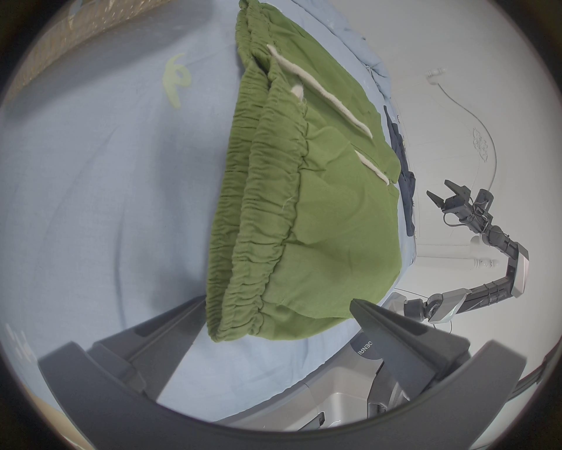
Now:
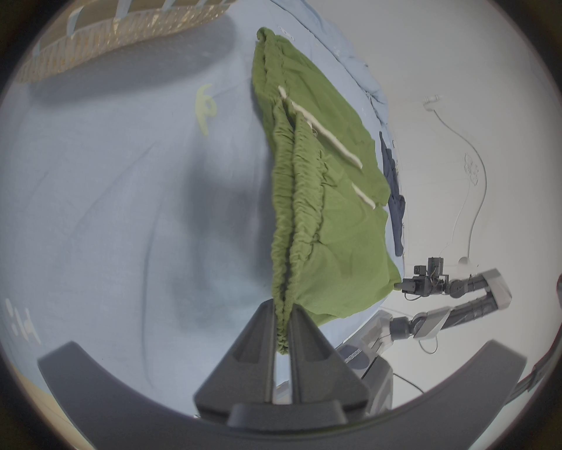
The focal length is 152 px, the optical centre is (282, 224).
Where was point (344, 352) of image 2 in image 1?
[357, 342]
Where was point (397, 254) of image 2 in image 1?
[408, 234]
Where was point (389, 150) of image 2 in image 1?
[395, 125]
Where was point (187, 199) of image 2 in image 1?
[155, 186]
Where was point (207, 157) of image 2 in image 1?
[179, 132]
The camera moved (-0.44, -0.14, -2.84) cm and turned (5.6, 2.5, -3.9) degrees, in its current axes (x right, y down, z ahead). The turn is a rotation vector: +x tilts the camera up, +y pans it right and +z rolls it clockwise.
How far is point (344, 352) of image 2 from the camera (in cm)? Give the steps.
Match in image 1: (357, 342)
Lens distortion: too large to triangulate
Depth by eye ≈ 24.2 cm
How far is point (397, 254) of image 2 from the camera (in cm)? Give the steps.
Match in image 1: (408, 234)
Lens distortion: too large to triangulate
Depth by eye ≈ 61.6 cm
